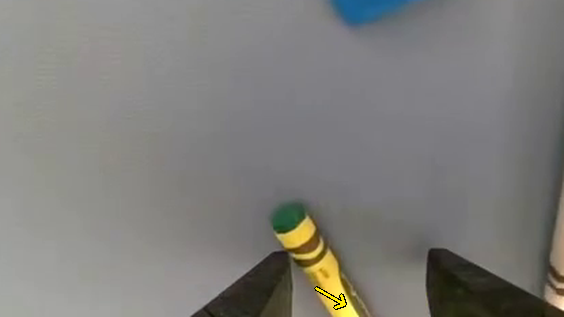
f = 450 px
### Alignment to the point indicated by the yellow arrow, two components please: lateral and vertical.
Left 0.003 metres, down 0.009 metres

